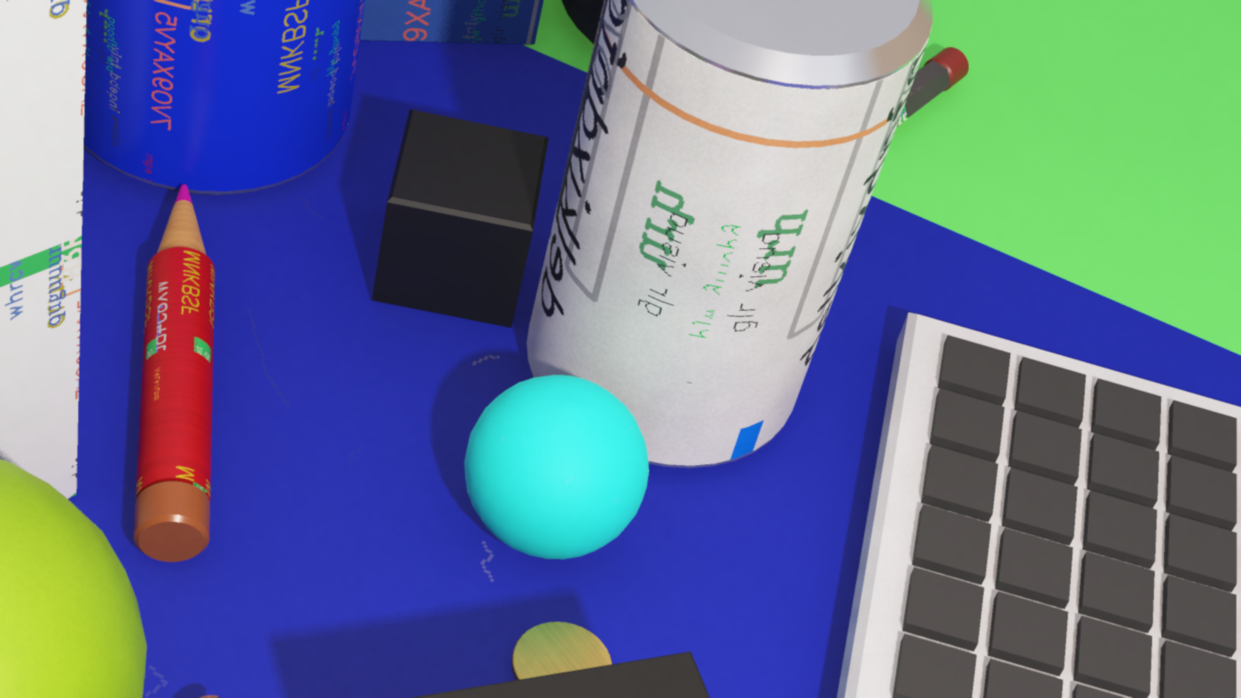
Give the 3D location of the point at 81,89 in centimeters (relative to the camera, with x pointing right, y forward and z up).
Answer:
(-9.5, 38.5, 4.6)

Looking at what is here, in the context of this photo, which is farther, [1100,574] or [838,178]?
[1100,574]

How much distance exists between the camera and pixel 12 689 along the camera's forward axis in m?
0.355

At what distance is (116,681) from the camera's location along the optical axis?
373 millimetres

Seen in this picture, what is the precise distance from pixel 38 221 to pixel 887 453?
20.3 cm

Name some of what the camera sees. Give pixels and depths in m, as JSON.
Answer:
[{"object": "ball", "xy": [556, 467], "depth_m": 0.450}, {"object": "cube", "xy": [459, 218], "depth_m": 0.500}]

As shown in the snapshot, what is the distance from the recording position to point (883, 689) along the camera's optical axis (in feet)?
1.484

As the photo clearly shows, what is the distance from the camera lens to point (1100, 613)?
47.6 cm

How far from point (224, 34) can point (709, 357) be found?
0.135 metres

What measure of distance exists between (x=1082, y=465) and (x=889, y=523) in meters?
0.056

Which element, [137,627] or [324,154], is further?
[324,154]

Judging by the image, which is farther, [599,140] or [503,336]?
[503,336]

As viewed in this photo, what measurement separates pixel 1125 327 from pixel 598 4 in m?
0.166

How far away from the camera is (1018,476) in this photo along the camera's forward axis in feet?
1.636

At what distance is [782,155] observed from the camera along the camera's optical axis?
43.1 cm

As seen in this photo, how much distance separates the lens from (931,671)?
454mm

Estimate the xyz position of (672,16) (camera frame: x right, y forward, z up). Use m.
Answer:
(0.010, 0.421, 0.065)

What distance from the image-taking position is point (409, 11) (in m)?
0.585
